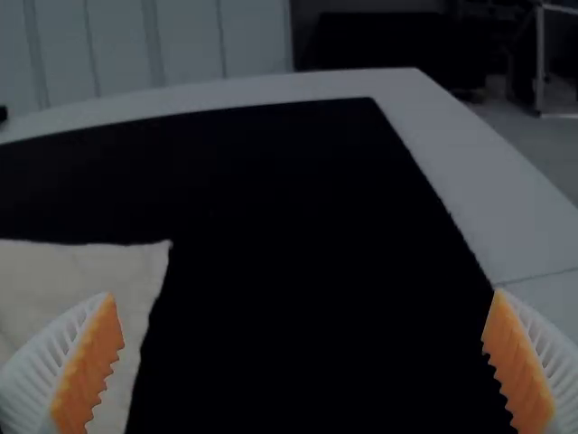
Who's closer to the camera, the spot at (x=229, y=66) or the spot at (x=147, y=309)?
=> The spot at (x=147, y=309)
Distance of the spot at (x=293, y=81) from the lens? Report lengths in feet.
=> 3.4 feet
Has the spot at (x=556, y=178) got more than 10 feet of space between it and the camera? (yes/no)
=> No
